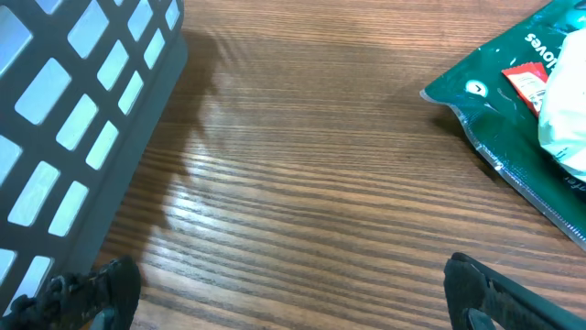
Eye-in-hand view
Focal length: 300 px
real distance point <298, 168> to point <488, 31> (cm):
20.5
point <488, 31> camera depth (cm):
25.1
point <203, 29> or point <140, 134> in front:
point <140, 134>
